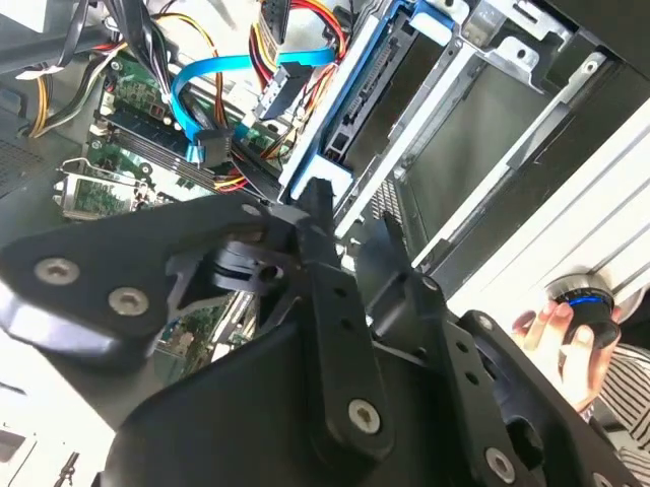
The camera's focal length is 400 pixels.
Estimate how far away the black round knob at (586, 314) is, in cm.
37.9
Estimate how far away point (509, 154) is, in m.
0.17
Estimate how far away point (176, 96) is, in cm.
18.2
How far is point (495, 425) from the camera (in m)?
0.07
